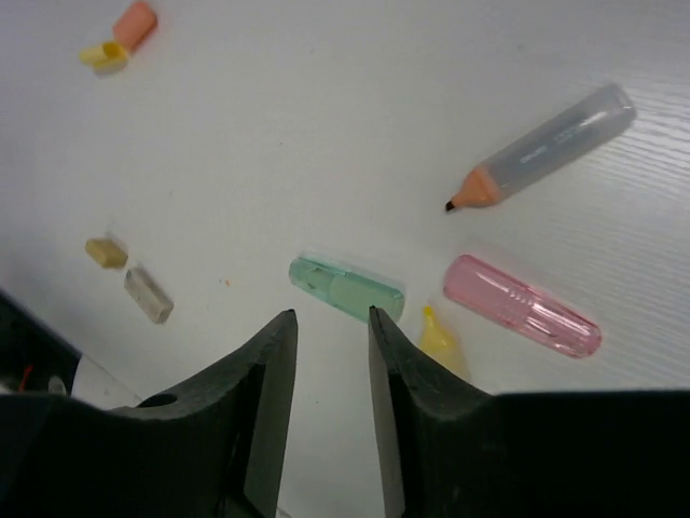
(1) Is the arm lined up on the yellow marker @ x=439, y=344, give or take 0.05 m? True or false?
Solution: false
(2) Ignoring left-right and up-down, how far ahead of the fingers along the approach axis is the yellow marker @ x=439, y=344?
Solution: 0.043 m
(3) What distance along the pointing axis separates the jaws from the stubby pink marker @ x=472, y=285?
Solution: 0.065 m
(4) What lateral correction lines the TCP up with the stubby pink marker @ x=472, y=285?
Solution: right 0.077 m
